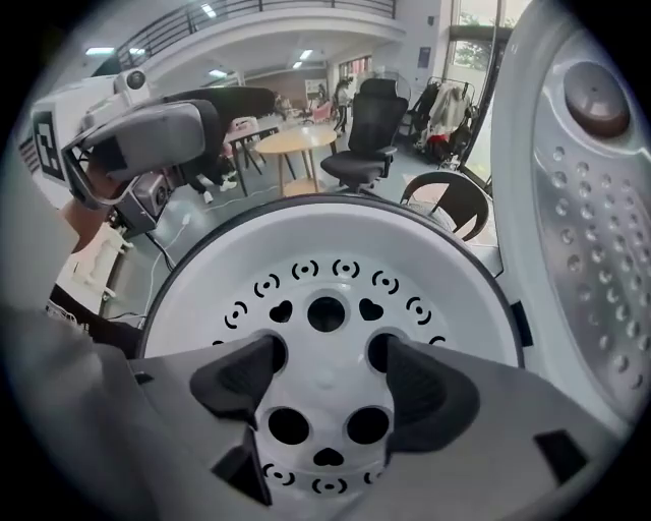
### How far is point [457, 223] from where the picture was taken? A rough figure will do.
0.9 m.

### Depth check: which is nearer the camera, point [449, 210] or point [360, 124]?
Point [449, 210].

### Checking: how far is point [360, 124] from point [370, 166]? A rough figure will do.
0.5 m.

### How far is it from point [403, 181] over to point [425, 160]? A rough figure will do.
1.3 m.

### Find the distance between point [425, 160] and the camera. A rough figure will do.
2.5 m.

### When you look at this picture and think about how far things are from the camera, which would you say is nearer, point [403, 181] or point [370, 166]?
Point [370, 166].

